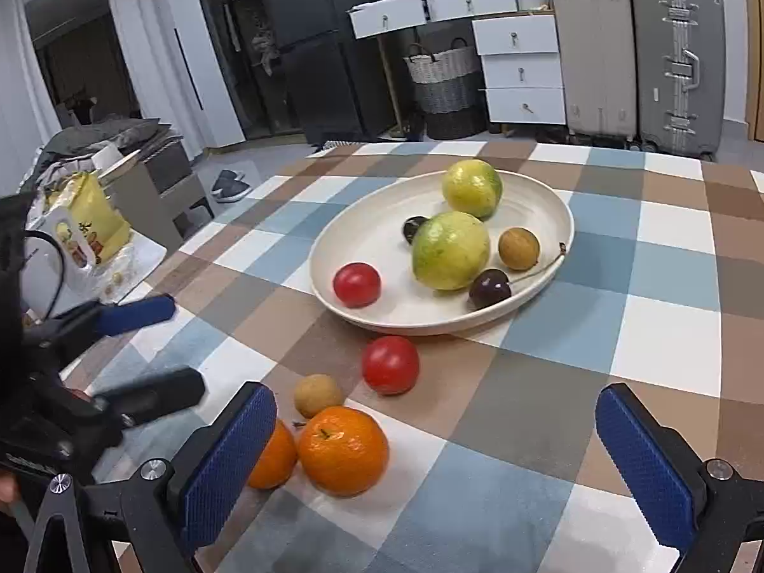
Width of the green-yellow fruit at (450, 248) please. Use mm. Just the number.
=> 48
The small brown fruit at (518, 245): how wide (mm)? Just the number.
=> 27
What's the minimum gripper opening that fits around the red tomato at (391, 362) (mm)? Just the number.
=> 30
